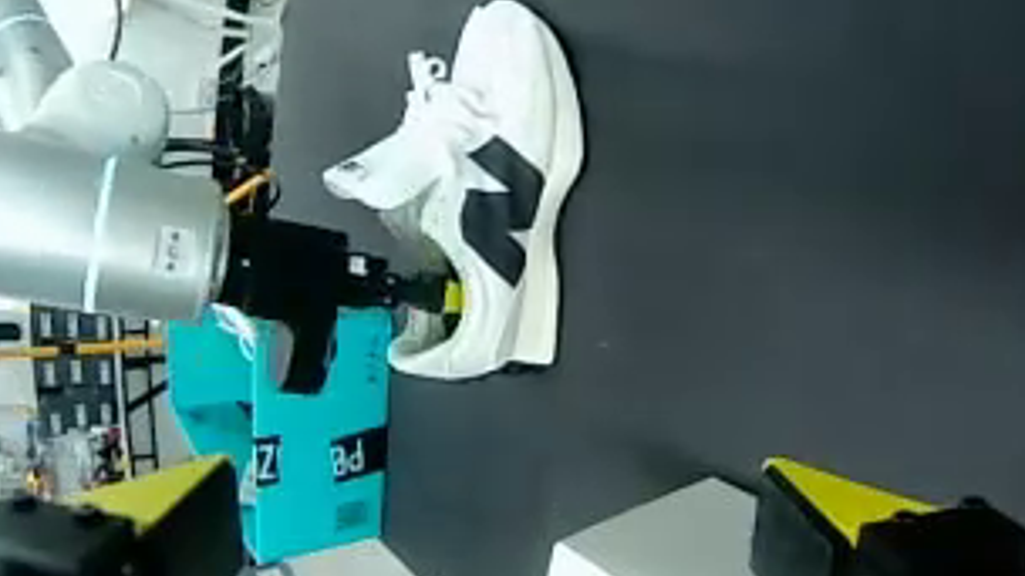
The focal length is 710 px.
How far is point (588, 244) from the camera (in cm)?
51.6
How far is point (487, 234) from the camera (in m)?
0.495
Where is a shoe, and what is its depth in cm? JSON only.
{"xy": [487, 190], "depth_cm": 49.7}
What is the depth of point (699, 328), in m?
0.439
